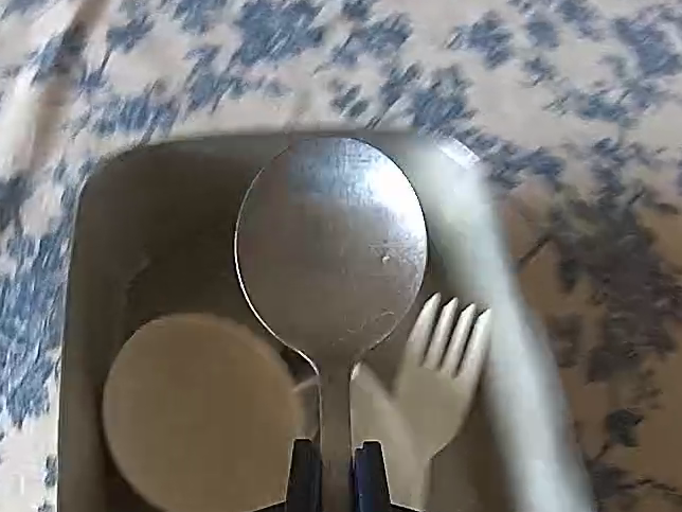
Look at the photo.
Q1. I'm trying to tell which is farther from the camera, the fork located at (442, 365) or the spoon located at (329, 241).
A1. It would be the fork.

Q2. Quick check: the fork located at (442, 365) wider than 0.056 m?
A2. no

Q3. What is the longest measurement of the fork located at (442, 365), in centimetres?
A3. Approximately 4.5 cm.

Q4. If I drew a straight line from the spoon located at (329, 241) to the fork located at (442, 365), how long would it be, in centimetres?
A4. Approximately 7.6 cm.

